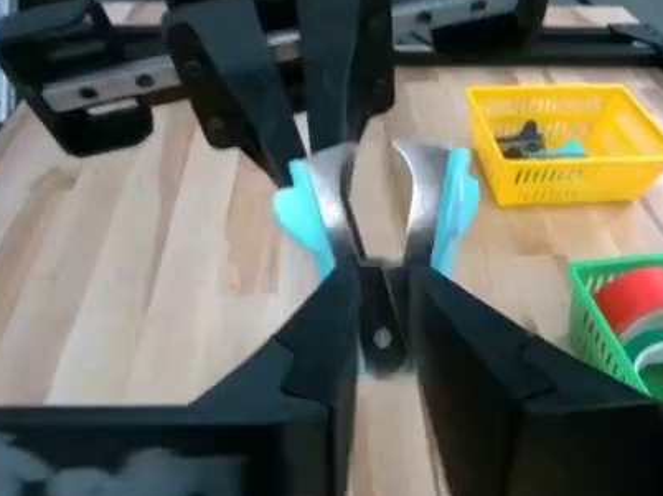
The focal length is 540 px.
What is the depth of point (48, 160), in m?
0.481
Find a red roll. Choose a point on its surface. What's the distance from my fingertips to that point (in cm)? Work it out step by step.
Where the fingertips would meet: pixel (394, 296), depth ~ 10.9 cm
Red roll: pixel (645, 300), depth ~ 30.7 cm
Forward = object depth - fingertip depth = 30.7 - 10.9 = 19.8 cm
Right of the fingertips ~ 16.4 cm
Down from the fingertips ~ 3.7 cm
Distance = sqrt(forward**2 + right**2 + down**2) = sqrt(19.8**2 + 16.4**2 + 3.7**2) = 26.0 cm
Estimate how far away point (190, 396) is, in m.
0.318
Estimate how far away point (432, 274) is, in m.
0.106
